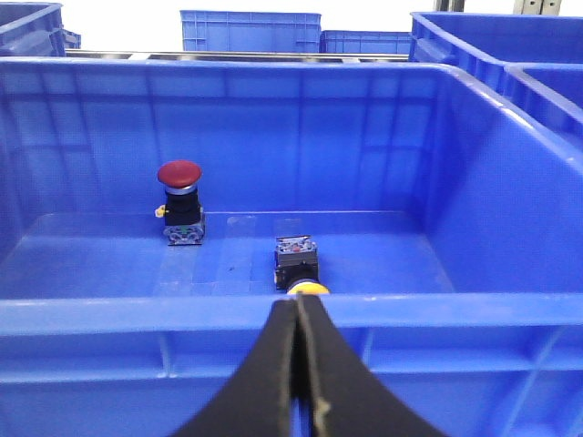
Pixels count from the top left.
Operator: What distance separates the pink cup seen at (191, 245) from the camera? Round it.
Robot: can't see any pink cup
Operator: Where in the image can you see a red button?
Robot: (180, 195)
